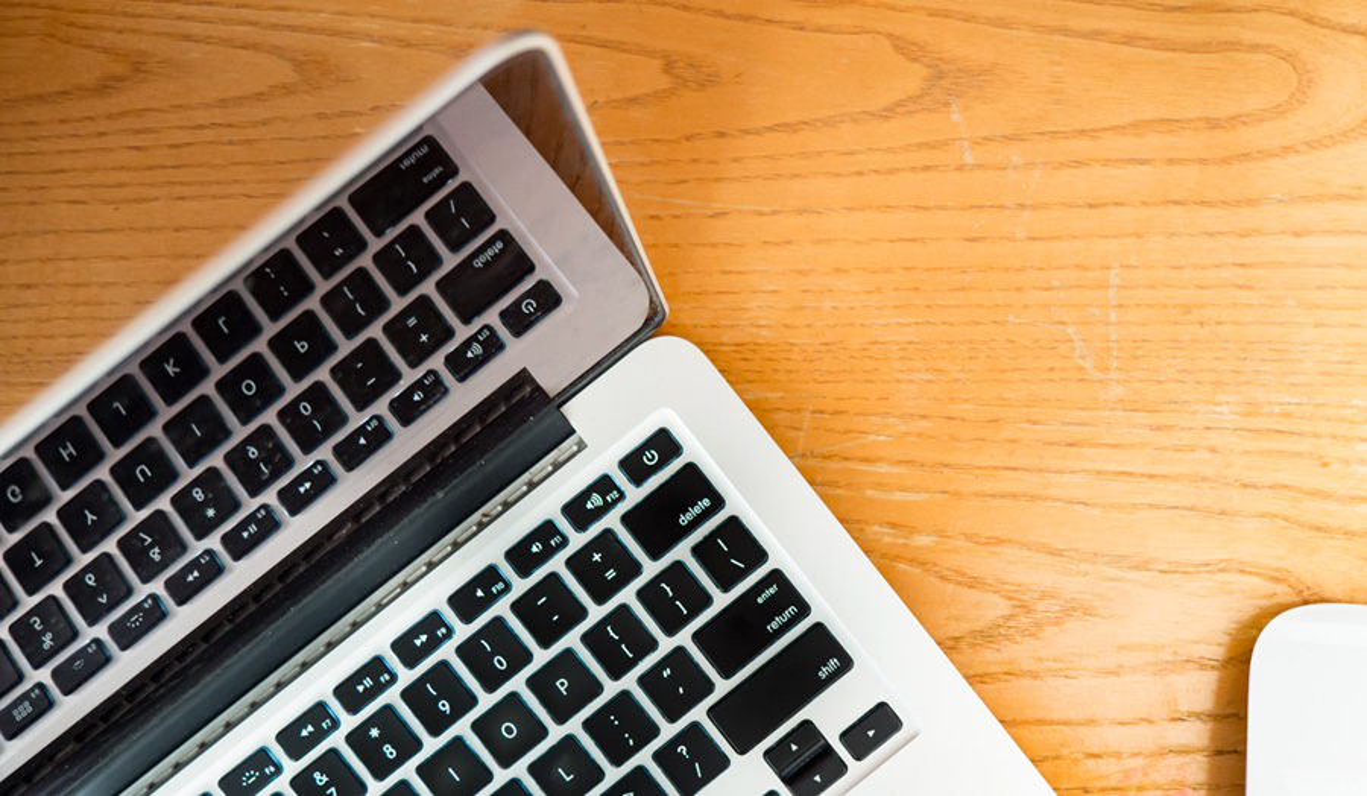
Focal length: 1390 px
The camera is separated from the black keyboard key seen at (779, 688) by 15 in.
